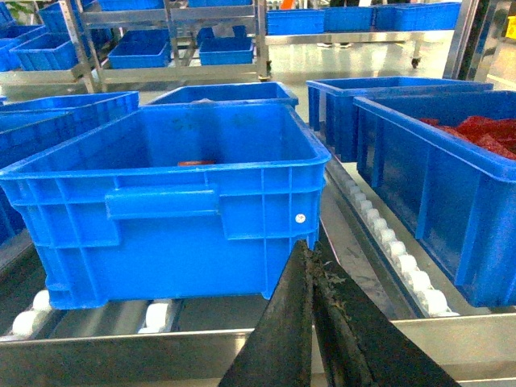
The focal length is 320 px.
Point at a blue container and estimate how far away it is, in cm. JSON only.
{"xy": [146, 227], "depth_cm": 31.6}
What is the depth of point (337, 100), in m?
0.772
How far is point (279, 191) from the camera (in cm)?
30.1
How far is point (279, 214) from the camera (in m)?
0.315
